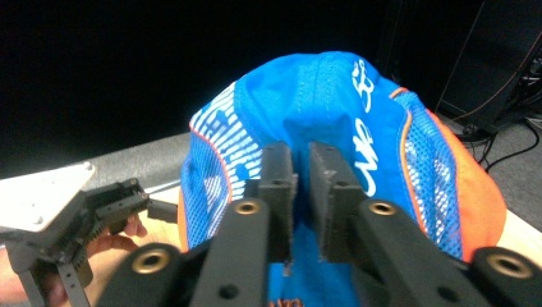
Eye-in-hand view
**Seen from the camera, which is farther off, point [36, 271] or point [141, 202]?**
Point [141, 202]

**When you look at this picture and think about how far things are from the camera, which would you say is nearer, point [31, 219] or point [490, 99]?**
Point [31, 219]

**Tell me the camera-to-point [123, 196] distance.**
~280 mm

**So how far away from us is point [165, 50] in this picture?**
~978 mm

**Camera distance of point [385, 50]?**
~1320 mm

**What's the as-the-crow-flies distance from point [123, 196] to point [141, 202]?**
~19 mm

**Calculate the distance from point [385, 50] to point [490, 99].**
~491 mm

